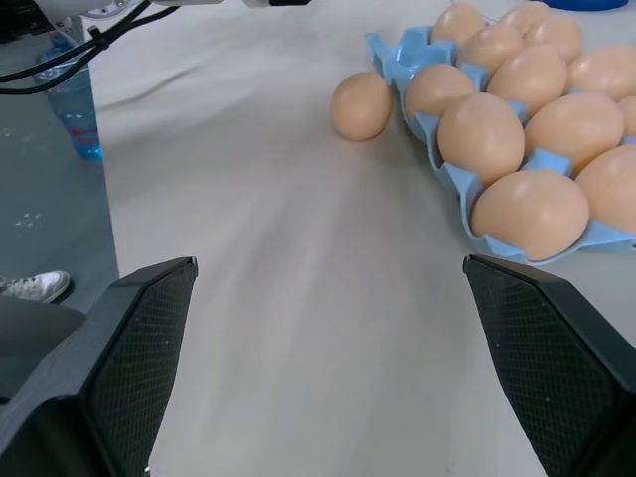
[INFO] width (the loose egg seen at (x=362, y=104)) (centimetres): 3.9
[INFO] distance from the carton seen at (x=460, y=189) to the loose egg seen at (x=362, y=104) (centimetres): 9.1
